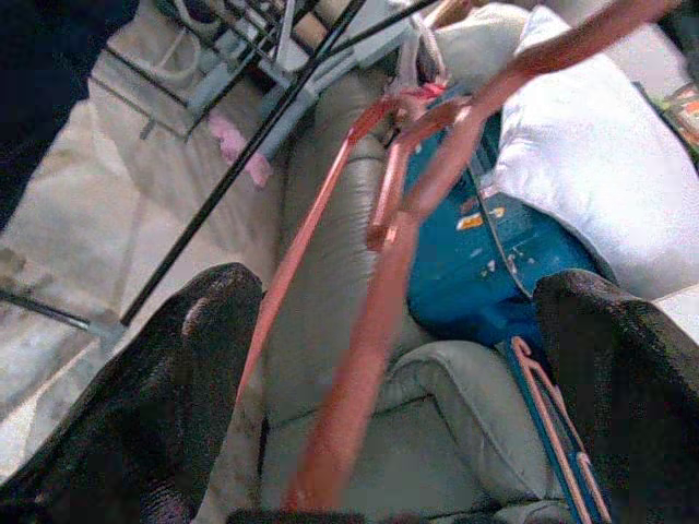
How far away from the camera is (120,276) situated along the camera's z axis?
0.91m

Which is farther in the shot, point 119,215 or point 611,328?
point 119,215

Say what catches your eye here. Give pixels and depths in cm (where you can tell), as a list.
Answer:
- hanger (381, 274)
- white pillow (589, 163): 63.6 cm

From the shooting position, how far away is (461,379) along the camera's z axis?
0.60 metres

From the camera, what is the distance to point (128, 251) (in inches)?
37.81

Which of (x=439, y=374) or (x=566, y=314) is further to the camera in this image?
(x=439, y=374)

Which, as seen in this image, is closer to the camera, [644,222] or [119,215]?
[644,222]

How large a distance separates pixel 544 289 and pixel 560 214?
59.9cm

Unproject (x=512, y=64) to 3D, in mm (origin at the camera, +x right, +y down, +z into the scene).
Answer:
(54, -63, 145)

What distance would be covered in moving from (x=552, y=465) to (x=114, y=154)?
1097 mm

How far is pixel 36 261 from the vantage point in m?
0.81

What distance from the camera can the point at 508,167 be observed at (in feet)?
1.99

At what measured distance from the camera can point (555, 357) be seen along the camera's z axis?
92 mm

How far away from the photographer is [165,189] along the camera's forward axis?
44.84 inches

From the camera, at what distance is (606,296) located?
3.18 inches

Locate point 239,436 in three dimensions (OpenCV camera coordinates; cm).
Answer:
(-22.5, 36.7, 91.5)

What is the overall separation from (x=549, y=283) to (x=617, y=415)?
0.03 metres

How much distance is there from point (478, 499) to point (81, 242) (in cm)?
84.7
